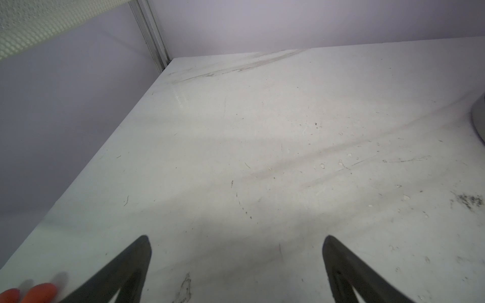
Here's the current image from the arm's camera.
Q: Find the gripper displacement, left-right and up-down in the camera view, that aligns it with the orange glove at (43,293).
A: right by 14.8 cm, then up by 6.3 cm B: left by 14.8 cm, then down by 6.3 cm C: left by 14.8 cm, then up by 6.3 cm D: right by 14.8 cm, then down by 6.3 cm
A: B
Q: What's the approach distance from the fingertips to the orange glove at (43,293)?
A: 1.0 cm
